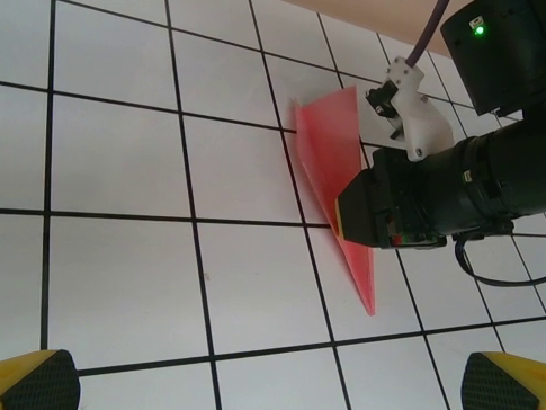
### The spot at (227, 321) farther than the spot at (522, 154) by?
approx. 0.059 m

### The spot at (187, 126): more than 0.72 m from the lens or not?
no

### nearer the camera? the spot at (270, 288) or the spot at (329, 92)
the spot at (270, 288)

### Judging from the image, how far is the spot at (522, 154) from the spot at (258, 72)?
approx. 0.273 m

